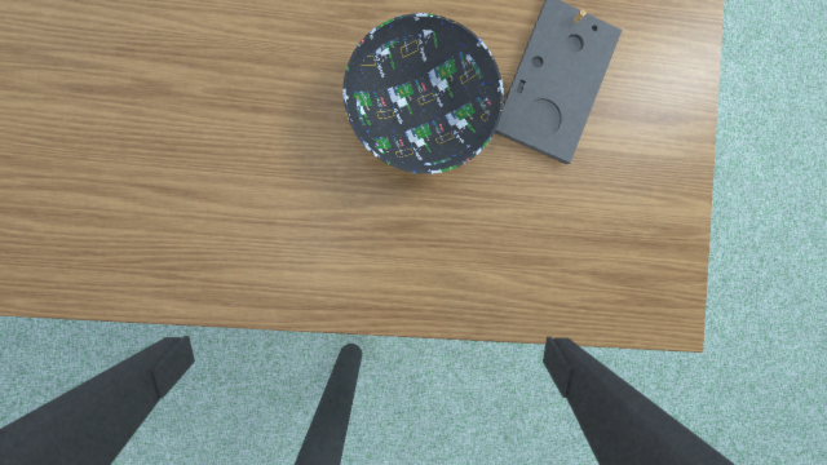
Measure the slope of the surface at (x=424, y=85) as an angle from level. Roughly 1 degree
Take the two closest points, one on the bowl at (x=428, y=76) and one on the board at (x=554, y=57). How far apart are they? Roughly 3.0 cm
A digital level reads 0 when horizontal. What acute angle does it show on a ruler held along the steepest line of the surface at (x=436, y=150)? Roughly 38 degrees
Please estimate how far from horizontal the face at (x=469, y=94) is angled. Roughly 39 degrees
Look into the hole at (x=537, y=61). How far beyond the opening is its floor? Roughly 0.7 cm
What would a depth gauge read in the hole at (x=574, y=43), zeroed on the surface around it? Roughly 0.6 cm
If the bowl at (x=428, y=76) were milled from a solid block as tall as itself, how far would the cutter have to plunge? Roughly 4.6 cm
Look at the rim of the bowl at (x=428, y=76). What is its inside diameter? Roughly 16.9 cm
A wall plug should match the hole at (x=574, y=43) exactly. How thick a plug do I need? Roughly 2.3 cm
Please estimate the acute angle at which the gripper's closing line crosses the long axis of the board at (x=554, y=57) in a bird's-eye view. Roughly 68 degrees
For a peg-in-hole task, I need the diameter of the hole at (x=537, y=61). Roughly 1.5 cm
